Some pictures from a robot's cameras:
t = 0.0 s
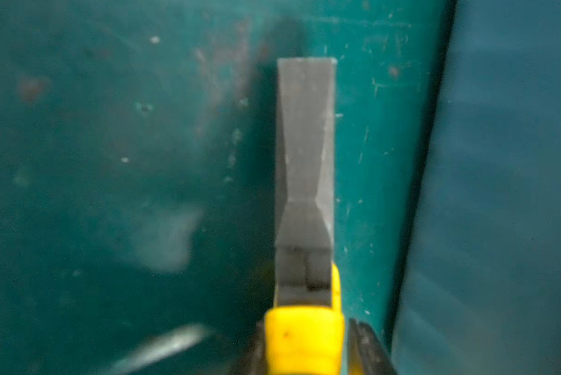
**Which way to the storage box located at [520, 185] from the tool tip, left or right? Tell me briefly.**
Right, no doubt.

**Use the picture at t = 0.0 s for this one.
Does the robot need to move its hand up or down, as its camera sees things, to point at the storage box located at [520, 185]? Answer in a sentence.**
That's a move up.

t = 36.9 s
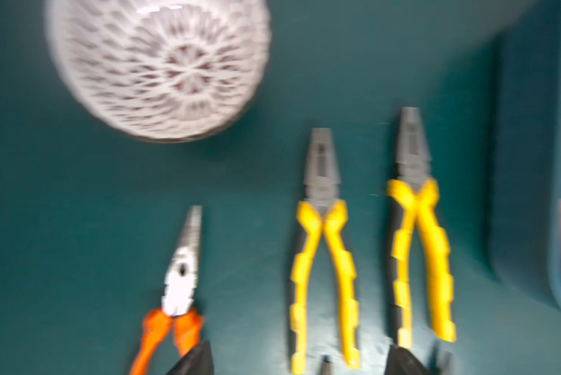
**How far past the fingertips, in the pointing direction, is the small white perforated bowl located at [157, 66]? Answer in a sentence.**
It's 13.7 centimeters.

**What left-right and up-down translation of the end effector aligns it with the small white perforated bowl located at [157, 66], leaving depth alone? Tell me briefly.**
Roughly 9.8 centimeters left and 9.7 centimeters up.

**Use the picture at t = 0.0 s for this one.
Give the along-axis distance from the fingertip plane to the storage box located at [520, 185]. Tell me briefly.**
1.3 centimeters forward.

